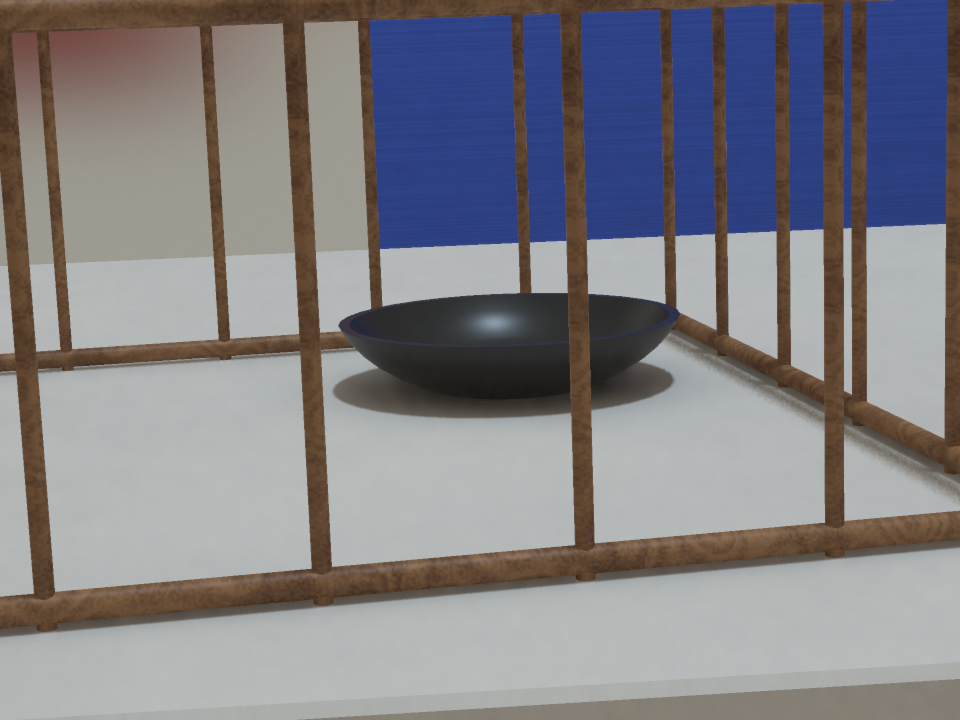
The z-distance from the camera to the bowl @ <504, 327> is 57 centimetres.
Measured in 3D, the distance from the bowl @ <504, 327> to the point at <536, 120> is 88 centimetres.
From the point at <939, 518> to the point at <372, 602> it is 11 centimetres.
The point at <832, 91> and the point at <27, 416> sit about 15 centimetres from each other.
The distance from the camera to the point at <536, 120> is 144 centimetres.
Seen from the camera, the point at <372, 602> lies at a depth of 34 centimetres.
Measured from the camera, the point at <832, 91> is 34 centimetres away.
The estimated distance from the point at <418, 311> to the point at <178, 400> is 8 centimetres.
